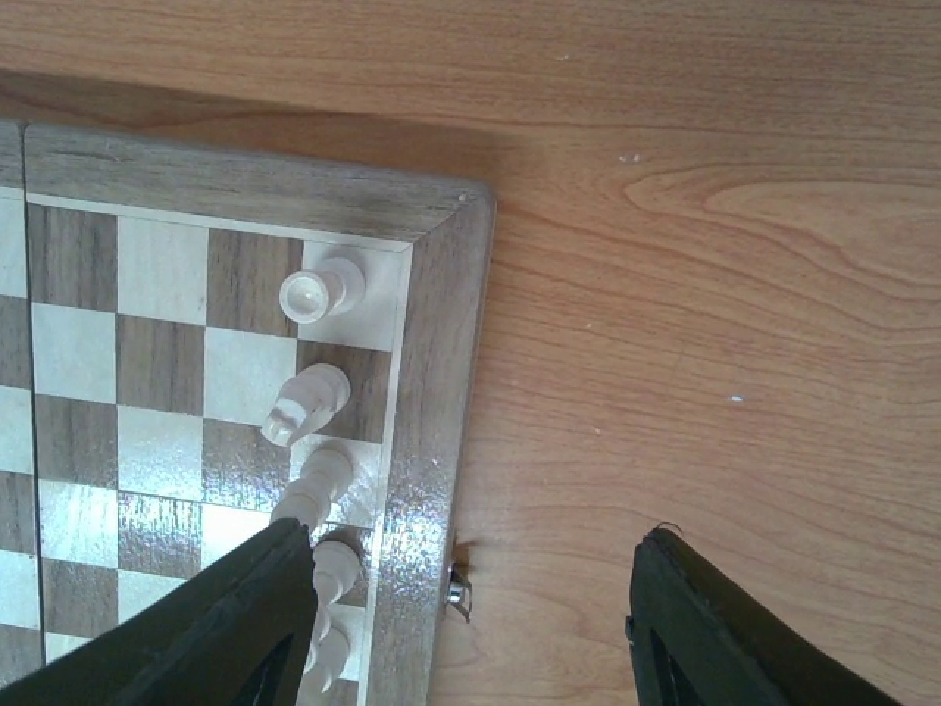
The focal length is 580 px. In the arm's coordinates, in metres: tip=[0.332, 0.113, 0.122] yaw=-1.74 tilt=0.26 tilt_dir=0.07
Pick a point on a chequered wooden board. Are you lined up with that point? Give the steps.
Chequered wooden board: at (162, 344)
Where the gripper would land: (499, 387)
Error right in the picture: about -0.107 m
Error up in the picture: about 0.018 m
Picture right, in the arm's axes = (cos(yaw), sin(yaw)) = (cos(-1.74), sin(-1.74)) = (-0.168, -0.986)
Picture up, in the arm's axes = (-sin(yaw), cos(yaw)) = (0.986, -0.168)
Move = error right * picture right + error up * picture up = -0.107 * (-0.168, -0.986) + 0.018 * (0.986, -0.168) = (0.036, 0.102) m
Target = tip + move = (0.332, 0.113) + (0.036, 0.102) = (0.368, 0.215) m
Distance to move = sqrt(0.036^2 + 0.102^2) = 0.108 m
Lined up (within 0.02 m)? 0.108 >= 0.02, so no
